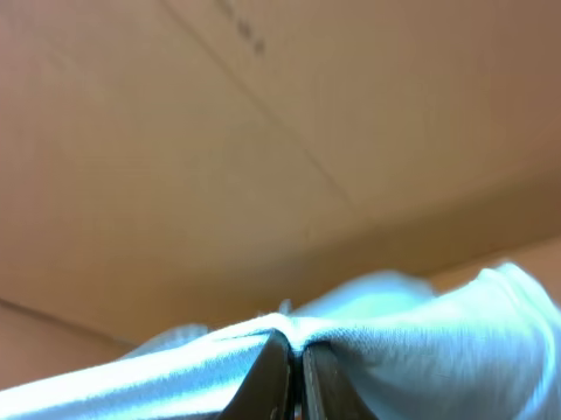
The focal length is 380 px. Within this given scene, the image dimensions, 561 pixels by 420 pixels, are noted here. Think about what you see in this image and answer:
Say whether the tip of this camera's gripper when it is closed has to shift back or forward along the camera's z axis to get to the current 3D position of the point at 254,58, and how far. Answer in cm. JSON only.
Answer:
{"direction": "forward", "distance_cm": 34.7}

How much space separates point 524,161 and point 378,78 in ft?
0.777

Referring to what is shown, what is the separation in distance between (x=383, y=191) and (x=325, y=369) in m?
0.517

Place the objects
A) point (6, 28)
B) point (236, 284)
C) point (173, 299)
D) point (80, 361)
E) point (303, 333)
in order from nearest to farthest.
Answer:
point (303, 333) < point (6, 28) < point (236, 284) < point (173, 299) < point (80, 361)

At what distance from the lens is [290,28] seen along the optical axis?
1.352ft

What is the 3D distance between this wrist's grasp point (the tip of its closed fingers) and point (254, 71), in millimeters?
410

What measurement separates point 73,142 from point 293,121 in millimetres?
326

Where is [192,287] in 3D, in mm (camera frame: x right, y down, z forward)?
(-188, 167, 822)

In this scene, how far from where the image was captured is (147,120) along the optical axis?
1.699 ft

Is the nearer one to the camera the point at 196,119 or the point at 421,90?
the point at 421,90

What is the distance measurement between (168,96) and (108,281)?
1.707ft

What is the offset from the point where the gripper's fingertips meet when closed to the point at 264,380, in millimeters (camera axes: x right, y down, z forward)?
(-7, -5, -30)

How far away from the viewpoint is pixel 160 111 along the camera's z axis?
50.7 cm

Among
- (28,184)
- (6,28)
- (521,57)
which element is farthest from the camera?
(28,184)

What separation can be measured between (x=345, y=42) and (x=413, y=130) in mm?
144

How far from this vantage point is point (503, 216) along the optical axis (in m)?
0.567

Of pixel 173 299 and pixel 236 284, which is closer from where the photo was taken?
pixel 236 284

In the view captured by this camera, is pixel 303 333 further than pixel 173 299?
No

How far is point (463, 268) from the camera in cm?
66.4

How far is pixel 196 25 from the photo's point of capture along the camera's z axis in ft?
1.387

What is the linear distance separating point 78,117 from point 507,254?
69.9 cm

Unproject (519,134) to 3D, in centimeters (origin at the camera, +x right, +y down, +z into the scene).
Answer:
(30.3, -9.5, 46.3)

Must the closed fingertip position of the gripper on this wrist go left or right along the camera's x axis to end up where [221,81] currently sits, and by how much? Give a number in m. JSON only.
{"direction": "left", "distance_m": 0.076}

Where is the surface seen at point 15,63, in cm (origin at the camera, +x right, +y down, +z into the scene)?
(-32.7, -18.2, 47.9)

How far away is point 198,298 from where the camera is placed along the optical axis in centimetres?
85.5

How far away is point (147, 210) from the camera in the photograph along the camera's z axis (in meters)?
0.652

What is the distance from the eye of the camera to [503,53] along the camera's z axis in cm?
39.7
